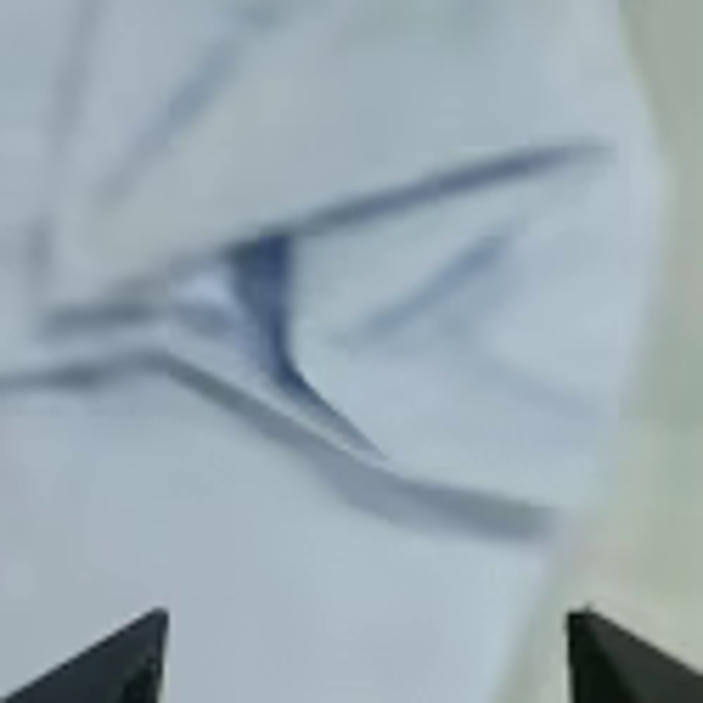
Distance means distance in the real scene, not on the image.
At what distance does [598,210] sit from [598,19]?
1.61 inches

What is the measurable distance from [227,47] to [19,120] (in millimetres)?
54

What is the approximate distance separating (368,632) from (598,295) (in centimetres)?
9.9

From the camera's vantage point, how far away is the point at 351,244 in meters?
0.299

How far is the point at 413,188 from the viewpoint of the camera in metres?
0.294

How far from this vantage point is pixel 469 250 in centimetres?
29.4

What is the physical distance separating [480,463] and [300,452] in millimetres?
43

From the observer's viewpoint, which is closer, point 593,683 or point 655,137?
point 593,683

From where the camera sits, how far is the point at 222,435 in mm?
312

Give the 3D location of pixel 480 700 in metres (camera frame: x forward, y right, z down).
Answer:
(0.310, 0.031, 0.085)

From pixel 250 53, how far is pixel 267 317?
0.061 meters

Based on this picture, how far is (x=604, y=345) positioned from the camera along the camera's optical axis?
11.47 inches

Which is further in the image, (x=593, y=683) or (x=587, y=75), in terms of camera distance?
(x=587, y=75)

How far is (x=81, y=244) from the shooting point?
0.311m

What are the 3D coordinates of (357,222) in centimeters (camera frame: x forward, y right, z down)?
(29.8, 0.1, -3.0)

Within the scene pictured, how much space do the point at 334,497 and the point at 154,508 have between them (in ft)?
0.151

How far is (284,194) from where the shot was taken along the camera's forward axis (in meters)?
0.300

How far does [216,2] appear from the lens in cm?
29.7

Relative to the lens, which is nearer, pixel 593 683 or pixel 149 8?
pixel 593 683

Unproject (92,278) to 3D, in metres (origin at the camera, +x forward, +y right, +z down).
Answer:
(0.312, -0.062, -0.018)

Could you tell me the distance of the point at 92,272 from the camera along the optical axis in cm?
31.1
